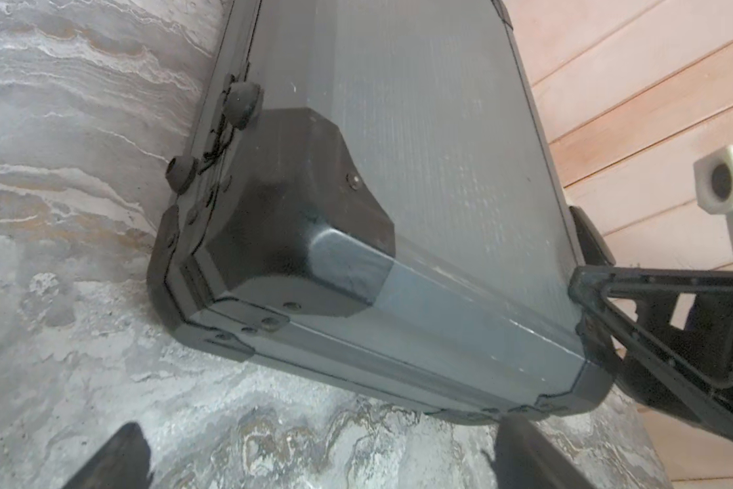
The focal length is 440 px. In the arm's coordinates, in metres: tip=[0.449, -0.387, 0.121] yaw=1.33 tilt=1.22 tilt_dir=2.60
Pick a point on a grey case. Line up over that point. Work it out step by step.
Grey case: pixel (367, 255)
Going straight down, the gripper lands at: (151, 477)
Error right in the image ≈ 0.015 m
Error up in the image ≈ 0.045 m
Image right, in the arm's axes = (cos(yaw), sin(yaw)) = (cos(1.33), sin(1.33)) = (0.238, 0.971)
Image up, in the arm's axes = (-sin(yaw), cos(yaw)) = (-0.971, 0.238)
Move = error right · image right + error up · image up = 0.015 · (0.238, 0.971) + 0.045 · (-0.971, 0.238) = (-0.040, 0.025) m
Goal = tip + move = (0.449, -0.387) + (-0.040, 0.025) = (0.409, -0.362) m
Length of the move = √((-0.040)² + 0.025²) = 0.047 m
Lined up before the move (within 0.02 m)? 0.047 ≥ 0.02, so no
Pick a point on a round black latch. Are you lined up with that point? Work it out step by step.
Round black latch: pixel (245, 91)
Going straight down, the gripper lands at: (151, 477)
Error right in the image ≈ -0.023 m (measured in the arm's xy plane; from this camera angle, the point appears right of the landing spot)
Error up in the image ≈ 0.098 m
Image right, in the arm's axes = (cos(yaw), sin(yaw)) = (cos(1.33), sin(1.33)) = (0.238, 0.971)
Image up, in the arm's axes = (-sin(yaw), cos(yaw)) = (-0.971, 0.238)
Move = error right · image right + error up · image up = -0.023 · (0.238, 0.971) + 0.098 · (-0.971, 0.238) = (-0.101, 0.001) m
Goal = tip + move = (0.449, -0.387) + (-0.101, 0.001) = (0.348, -0.386) m
Length of the move = √((-0.101)² + 0.001²) = 0.101 m
Lined up (within 0.02 m)? 0.101 ≥ 0.02, so no
